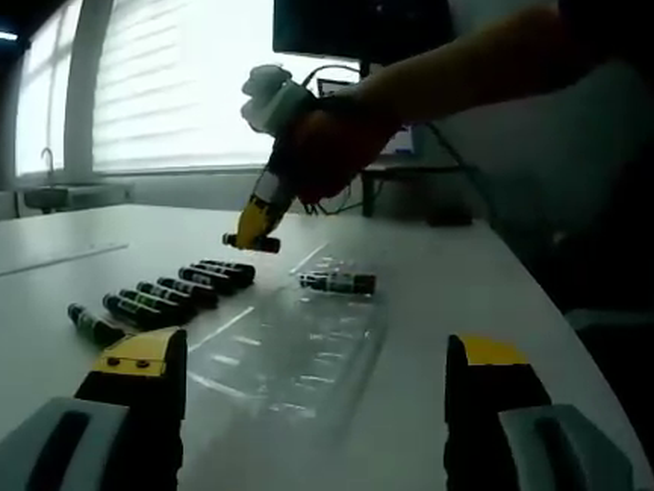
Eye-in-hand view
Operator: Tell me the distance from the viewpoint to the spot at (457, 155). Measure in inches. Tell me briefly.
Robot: The distance from the camera to the spot at (457, 155) is 40.9 in.
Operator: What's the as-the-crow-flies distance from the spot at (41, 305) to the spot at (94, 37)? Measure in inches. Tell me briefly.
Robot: A string stretched from the spot at (41, 305) to the spot at (94, 37) would measure 108.3 in.
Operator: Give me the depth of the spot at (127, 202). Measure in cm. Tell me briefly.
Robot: From the lens, the spot at (127, 202) is about 167.2 cm away.
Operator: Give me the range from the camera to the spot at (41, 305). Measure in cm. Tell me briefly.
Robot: Seen from the camera, the spot at (41, 305) lies at a depth of 22.1 cm.
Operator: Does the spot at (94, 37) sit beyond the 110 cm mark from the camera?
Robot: Yes.
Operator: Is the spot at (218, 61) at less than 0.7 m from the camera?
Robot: No.
